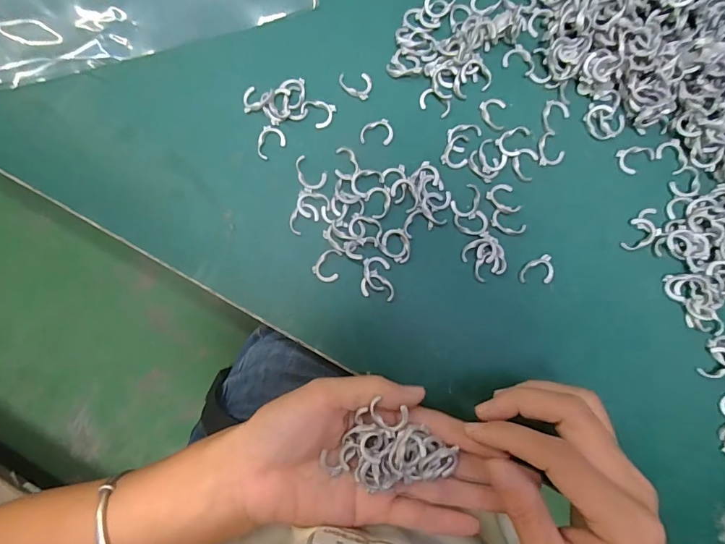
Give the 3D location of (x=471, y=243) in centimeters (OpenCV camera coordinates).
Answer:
(6.8, -1.8, 27.6)

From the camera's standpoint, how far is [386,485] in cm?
22.1

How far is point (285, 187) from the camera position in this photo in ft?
0.89

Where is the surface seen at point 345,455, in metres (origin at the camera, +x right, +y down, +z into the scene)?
(-0.010, 0.099, 0.232)

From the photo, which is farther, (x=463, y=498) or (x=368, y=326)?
(x=368, y=326)

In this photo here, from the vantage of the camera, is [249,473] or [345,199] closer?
[249,473]

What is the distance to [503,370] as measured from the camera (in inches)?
10.84

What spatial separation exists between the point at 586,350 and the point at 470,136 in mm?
156

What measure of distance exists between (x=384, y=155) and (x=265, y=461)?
0.19m

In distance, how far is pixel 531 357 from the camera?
27.8 cm

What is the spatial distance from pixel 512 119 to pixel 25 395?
115.2cm

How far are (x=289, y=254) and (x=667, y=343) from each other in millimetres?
246

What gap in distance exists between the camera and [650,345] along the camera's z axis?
0.948 feet

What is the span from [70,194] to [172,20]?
0.429 feet

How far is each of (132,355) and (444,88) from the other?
0.95m

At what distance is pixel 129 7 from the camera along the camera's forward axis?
10.62 inches

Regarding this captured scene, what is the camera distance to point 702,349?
0.938 feet

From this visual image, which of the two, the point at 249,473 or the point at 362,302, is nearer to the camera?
the point at 249,473

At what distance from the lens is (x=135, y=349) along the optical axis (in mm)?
961

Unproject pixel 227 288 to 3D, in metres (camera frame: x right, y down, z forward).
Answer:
(-0.086, 0.010, 0.265)

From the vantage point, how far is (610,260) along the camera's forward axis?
0.28 metres
